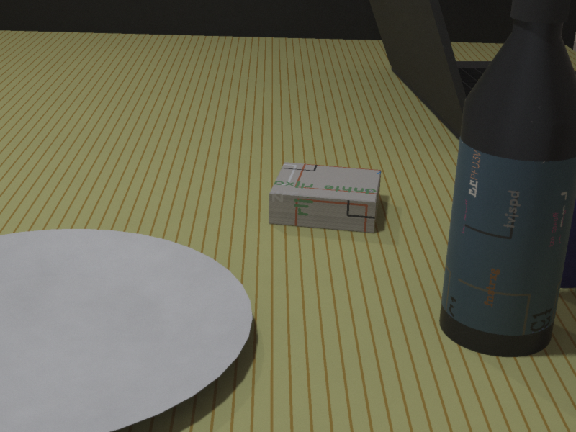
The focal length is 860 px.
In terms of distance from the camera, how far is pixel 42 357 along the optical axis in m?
0.488

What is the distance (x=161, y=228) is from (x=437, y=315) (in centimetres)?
23.0

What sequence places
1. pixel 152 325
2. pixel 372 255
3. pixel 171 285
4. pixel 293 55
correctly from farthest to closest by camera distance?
pixel 293 55 → pixel 372 255 → pixel 171 285 → pixel 152 325

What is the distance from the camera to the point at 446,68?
2.692ft

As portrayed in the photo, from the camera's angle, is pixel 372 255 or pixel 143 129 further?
pixel 143 129

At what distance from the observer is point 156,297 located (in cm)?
55.5

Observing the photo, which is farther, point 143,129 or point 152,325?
point 143,129

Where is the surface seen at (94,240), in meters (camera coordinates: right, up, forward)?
(-0.137, -0.017, 0.612)

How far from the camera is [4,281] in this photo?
569mm

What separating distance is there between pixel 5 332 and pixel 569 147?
0.340 metres

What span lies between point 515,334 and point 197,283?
0.659ft

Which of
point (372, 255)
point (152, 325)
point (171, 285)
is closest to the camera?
point (152, 325)

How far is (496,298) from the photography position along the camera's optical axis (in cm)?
49.7

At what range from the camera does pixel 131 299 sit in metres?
0.552

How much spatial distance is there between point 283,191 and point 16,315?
230 mm

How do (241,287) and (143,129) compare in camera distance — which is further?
(143,129)

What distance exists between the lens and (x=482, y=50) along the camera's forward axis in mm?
1293

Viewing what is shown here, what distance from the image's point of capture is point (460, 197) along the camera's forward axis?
497mm

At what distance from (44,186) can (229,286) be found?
0.262 m

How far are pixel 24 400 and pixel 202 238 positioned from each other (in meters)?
0.228

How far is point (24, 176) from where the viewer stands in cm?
75.8

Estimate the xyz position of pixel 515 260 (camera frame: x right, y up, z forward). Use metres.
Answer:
(0.128, -0.025, 0.485)

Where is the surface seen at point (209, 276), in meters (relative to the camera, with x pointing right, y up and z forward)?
(-0.051, -0.039, 0.566)
